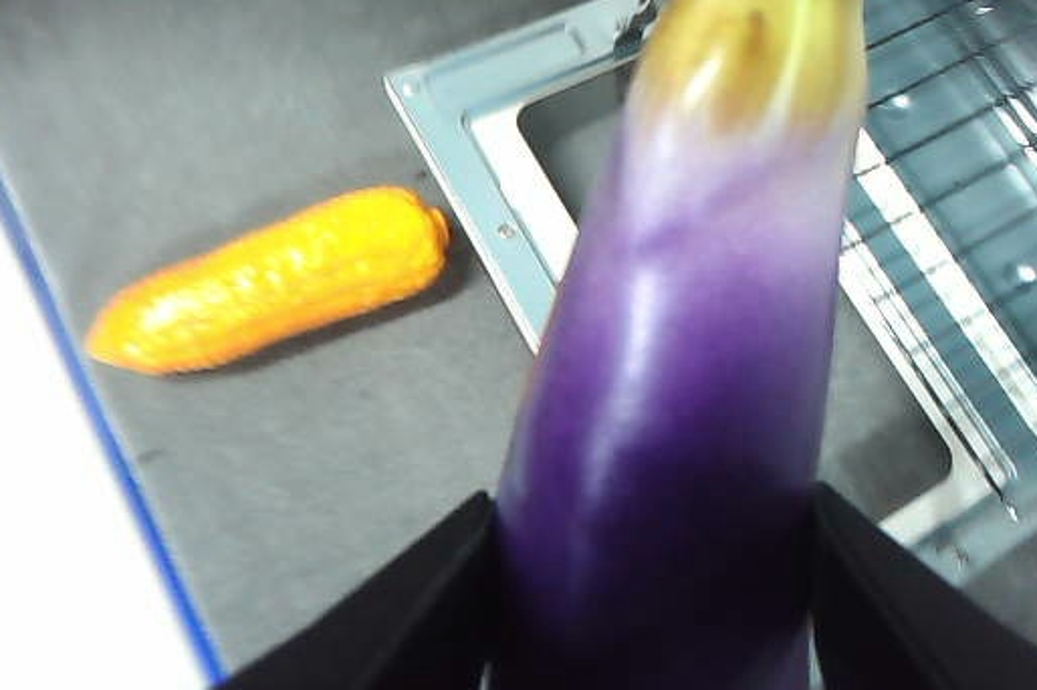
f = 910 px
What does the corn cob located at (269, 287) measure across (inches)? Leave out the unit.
1.7

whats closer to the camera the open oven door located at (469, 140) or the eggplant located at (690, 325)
eggplant

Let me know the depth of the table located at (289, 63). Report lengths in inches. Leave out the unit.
16.6

